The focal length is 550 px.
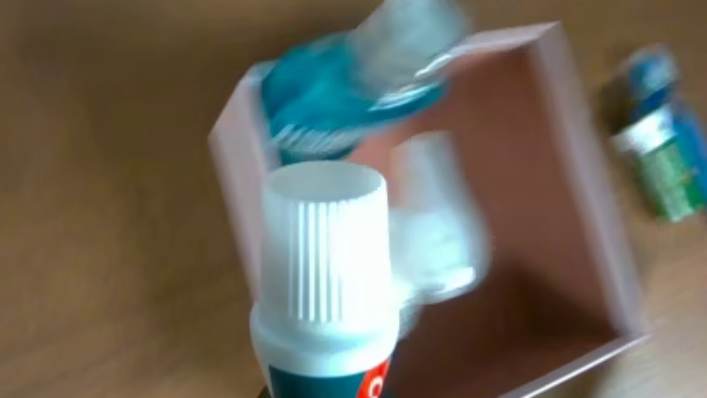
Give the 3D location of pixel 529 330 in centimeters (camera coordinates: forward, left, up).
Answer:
(39.7, -12.6, -9.4)

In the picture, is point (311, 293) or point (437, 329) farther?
point (437, 329)

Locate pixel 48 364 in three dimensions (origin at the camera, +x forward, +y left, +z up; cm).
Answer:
(28.2, 16.2, -8.8)

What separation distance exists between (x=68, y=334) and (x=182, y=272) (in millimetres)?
68

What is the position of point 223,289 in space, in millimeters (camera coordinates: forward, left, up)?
(326, 78, -54)

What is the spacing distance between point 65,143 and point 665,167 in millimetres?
438

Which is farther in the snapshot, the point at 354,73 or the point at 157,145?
the point at 157,145

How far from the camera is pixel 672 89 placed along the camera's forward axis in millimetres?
519

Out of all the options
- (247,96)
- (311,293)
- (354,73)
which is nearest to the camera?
(311,293)

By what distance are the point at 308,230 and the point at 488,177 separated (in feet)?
1.124

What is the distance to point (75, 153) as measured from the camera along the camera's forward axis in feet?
1.008

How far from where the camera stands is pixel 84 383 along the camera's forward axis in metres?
0.287

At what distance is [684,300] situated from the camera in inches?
18.69

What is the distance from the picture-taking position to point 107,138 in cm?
31.6

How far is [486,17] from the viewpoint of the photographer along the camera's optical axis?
1.466ft

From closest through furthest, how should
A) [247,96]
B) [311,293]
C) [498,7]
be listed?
1. [311,293]
2. [247,96]
3. [498,7]

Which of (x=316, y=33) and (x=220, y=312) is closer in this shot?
(x=220, y=312)

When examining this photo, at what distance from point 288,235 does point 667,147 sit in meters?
0.467

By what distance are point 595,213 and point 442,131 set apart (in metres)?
0.122

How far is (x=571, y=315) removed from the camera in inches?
14.27

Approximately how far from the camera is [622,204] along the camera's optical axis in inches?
18.38

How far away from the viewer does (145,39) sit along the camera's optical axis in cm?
33.5
